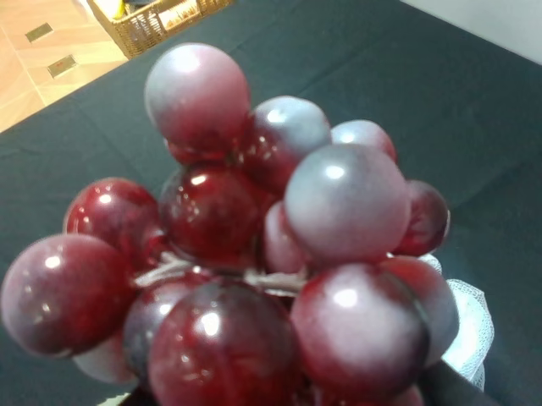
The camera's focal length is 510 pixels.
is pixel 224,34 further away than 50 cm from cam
yes
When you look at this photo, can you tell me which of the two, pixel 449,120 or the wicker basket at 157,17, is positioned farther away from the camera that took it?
the wicker basket at 157,17
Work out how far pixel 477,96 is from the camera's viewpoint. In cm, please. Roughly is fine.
47 cm
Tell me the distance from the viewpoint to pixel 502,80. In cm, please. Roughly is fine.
47 cm
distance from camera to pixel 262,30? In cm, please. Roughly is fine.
59 cm
